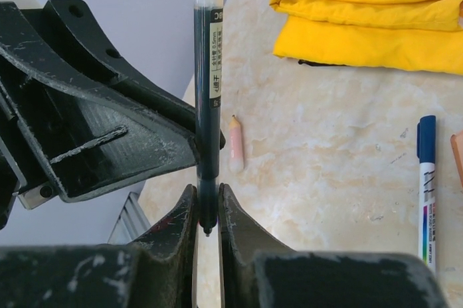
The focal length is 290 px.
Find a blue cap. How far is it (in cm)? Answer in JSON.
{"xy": [426, 125], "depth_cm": 24.0}
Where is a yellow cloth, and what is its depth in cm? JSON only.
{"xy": [411, 36], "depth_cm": 25.5}
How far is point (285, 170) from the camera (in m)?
0.361
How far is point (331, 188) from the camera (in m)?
0.303
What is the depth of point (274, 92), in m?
0.426
